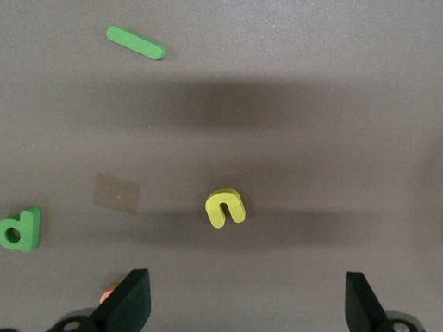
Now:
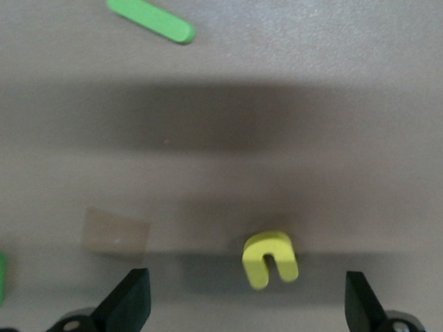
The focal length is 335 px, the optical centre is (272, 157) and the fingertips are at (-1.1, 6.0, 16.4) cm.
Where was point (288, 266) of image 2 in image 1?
[237, 212]
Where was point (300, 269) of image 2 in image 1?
[247, 215]
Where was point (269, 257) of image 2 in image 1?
[224, 206]
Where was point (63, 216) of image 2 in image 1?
[79, 180]
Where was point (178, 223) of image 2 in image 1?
[161, 183]
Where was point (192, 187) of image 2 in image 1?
[170, 158]
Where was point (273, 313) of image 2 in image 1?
[231, 247]
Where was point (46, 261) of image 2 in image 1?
[68, 212]
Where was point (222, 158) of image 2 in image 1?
[191, 137]
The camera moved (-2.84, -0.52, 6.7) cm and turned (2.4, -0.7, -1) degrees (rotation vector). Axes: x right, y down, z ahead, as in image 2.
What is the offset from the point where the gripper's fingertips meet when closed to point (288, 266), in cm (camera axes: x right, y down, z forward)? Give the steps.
Match in image 1: (237, 212)
Lens distortion: small
With the camera's turn undone = (237, 212) rotated by (-2.4, 0.7, 1) degrees = (240, 226)
Parallax in x = 240 - 288 = -48 px
Pixels from centre = 240 - 272 = -32 px
Depth = (focal length * move right - pixels from centre * move ahead) / parallax = (335 * (-2.84) - (-32) * 6.7) / (-48) = (-951.4 - (-214.4)) / (-48) = -737 / (-48) = 15.4 cm
Right of the camera = (x - centre x) * depth / focal length = (288 - 272) * 15.4 / 335 = 0.7 cm
Down from the camera = (y - centre y) * depth / focal length = (266 - 157) * 15.4 / 335 = 5.0 cm
Offset = (right, down, depth) - fingertips = (0.7, 5.0, 15.4) - (-1.1, 6.0, 16.4) = (1.8, -1.0, -1.0) cm
If I closed now, would that point be between the fingertips? maybe
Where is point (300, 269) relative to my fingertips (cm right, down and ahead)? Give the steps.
Match in image 1: (247, 215)
Lens distortion: small
With the camera's turn undone = (247, 215) rotated by (-2.4, 0.7, 1) degrees = (250, 229)
Parallax in x = 250 - 300 = -50 px
Pixels from centre = 250 - 272 = -22 px
Depth = (focal length * move right - pixels from centre * move ahead) / parallax = (335 * (-2.84) - (-22) * 6.7) / (-50) = (-951.4 - (-147.4)) / (-50) = -804 / (-50) = 16.1 cm
Right of the camera = (x - centre x) * depth / focal length = (300 - 272) * 16.1 / 335 = 1.3 cm
Down from the camera = (y - centre y) * depth / focal length = (269 - 157) * 16.1 / 335 = 5.4 cm
Offset = (right, down, depth) - fingertips = (1.3, 5.4, 16.1) - (-1.1, 6.0, 16.4) = (2.4, -0.6, -0.3) cm
If I closed now, would that point be between the fingertips? maybe
